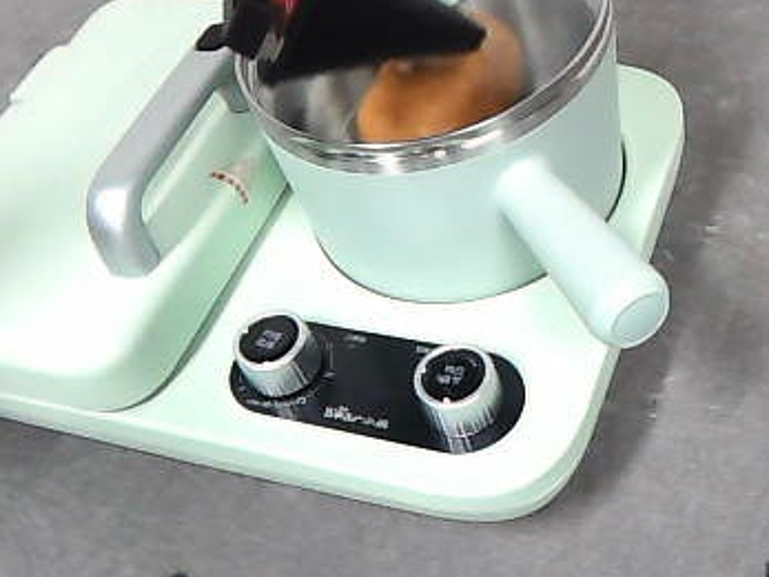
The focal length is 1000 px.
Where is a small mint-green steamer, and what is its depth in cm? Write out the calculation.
Position in the image: (464, 214)
Endpoints: (287, 178), (618, 114)
Apparent size = √((618 - 287)² + (178 - 114)²) = 337 px
Actual size ≈ 14.1 cm
Distance = focal length · actual size / apparent size = 1000 · 14.1 / 337 = 41.8 cm
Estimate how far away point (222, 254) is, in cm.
46.3
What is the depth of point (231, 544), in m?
0.452
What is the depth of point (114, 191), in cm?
42.2
